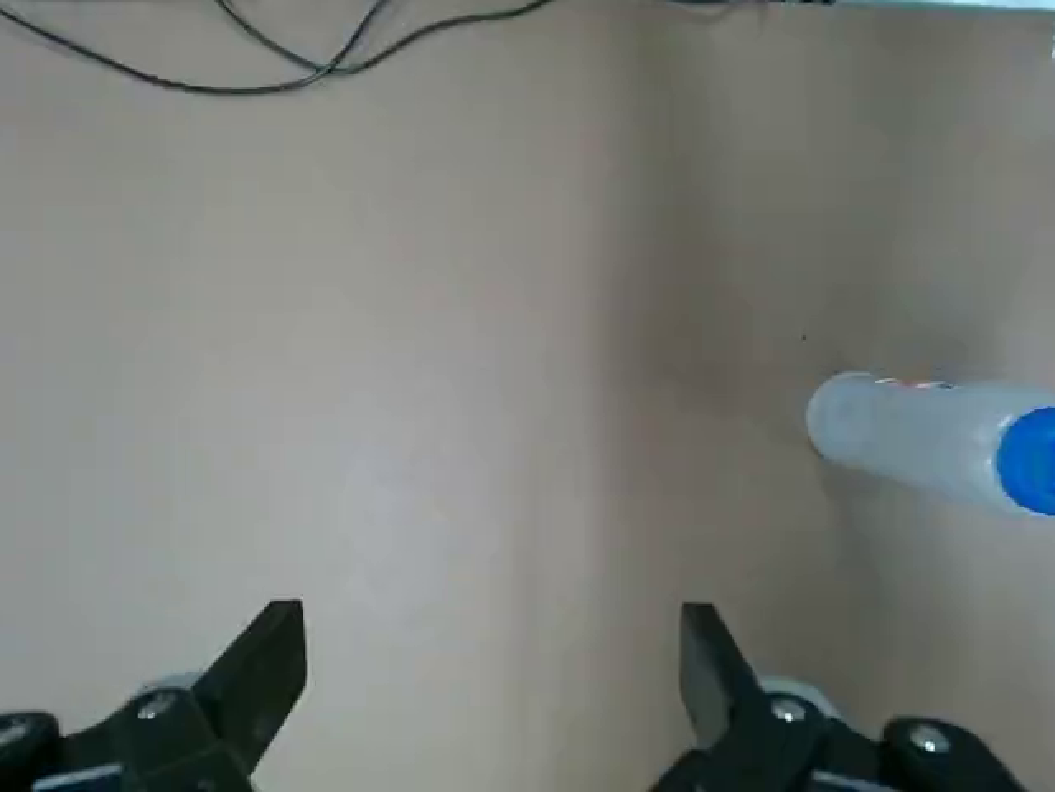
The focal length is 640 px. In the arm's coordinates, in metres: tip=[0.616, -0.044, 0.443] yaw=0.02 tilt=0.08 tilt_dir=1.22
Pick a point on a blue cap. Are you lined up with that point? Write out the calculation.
Blue cap: pixel (1027, 446)
Going straight down, the gripper lands at: (517, 432)
Error right in the image ≈ 0.302 m
Error up in the image ≈ 0.011 m, after correcting for the viewing angle (in raw pixels, the point is below the landing spot)
Image right, in the arm's axes = (cos(yaw), sin(yaw)) = (cos(0.02), sin(0.02)) = (1.000, 0.020)
Image up, in the arm's axes = (-sin(yaw), cos(yaw)) = (-0.020, 1.000)
Move = error right × image right + error up × image up = 0.302 × (1.000, 0.020) + 0.011 × (-0.020, 1.000) = (0.302, 0.017) m
Goal = tip + move = (0.616, -0.044) + (0.302, 0.017) = (0.918, -0.027) m
Distance to move = √(0.302² + 0.017²) = 0.302 m
Lined up (within 0.02 m)? 0.302 ≥ 0.02, so no
